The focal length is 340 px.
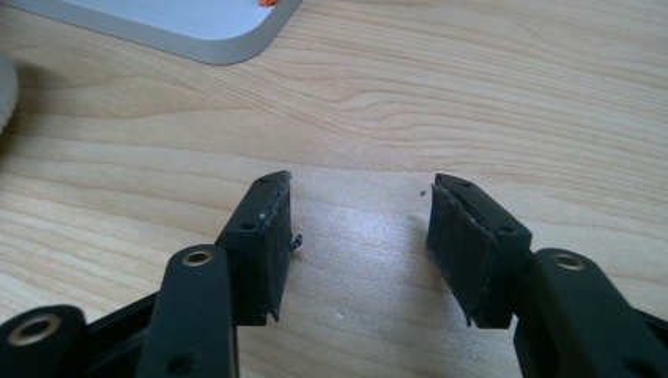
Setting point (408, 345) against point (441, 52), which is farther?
point (441, 52)

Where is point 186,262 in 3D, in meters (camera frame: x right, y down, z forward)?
(-0.026, 0.013, 0.061)

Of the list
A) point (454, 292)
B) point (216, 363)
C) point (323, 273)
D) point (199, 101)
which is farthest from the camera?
point (199, 101)

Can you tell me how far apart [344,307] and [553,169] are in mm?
91

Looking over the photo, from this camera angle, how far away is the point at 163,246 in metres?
0.107

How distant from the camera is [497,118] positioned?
135 mm

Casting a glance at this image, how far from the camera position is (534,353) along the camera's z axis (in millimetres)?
62

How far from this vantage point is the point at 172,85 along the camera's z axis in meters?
0.142

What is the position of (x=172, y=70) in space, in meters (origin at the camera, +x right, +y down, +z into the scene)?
(-0.069, -0.051, 0.146)

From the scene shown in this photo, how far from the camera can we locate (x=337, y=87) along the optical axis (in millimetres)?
142

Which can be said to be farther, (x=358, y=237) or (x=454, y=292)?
(x=358, y=237)

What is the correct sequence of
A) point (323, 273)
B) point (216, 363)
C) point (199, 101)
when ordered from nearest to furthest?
point (216, 363) → point (323, 273) → point (199, 101)

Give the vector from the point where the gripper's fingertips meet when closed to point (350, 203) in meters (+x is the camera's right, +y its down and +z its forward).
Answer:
(-0.003, -0.001, 0.003)

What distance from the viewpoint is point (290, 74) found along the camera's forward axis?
0.146 m

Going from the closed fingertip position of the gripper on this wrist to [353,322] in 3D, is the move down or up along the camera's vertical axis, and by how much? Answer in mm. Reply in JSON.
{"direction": "down", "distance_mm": 31}

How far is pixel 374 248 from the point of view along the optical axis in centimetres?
10.8

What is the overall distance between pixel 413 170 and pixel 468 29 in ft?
0.289

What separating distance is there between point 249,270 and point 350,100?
9.1cm

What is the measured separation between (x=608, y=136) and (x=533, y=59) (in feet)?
0.153

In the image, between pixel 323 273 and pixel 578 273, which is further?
pixel 323 273

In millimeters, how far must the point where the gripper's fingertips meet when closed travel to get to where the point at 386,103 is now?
50

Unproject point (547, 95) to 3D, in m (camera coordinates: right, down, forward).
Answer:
(0.089, -0.039, 0.142)

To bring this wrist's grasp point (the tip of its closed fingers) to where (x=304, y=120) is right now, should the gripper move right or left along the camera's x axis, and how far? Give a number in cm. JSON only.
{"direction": "left", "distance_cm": 2.0}

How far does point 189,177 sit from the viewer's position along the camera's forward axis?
0.120 meters

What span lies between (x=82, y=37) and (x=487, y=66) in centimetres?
18.4

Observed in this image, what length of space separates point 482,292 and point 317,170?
6.9 centimetres

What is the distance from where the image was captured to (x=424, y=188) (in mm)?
119
